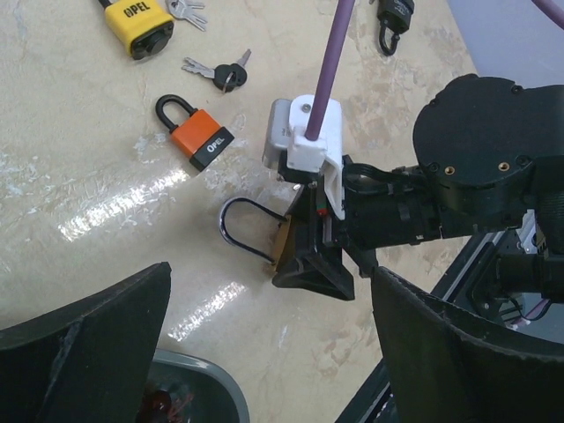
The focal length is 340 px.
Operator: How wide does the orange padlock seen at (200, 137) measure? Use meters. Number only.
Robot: 0.041
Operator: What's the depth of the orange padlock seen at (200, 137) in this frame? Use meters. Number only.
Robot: 0.310
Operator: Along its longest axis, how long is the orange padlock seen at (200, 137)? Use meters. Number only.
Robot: 0.073
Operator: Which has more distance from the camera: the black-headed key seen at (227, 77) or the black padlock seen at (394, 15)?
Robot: black padlock
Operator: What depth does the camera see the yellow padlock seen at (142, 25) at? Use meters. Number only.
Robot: 0.288
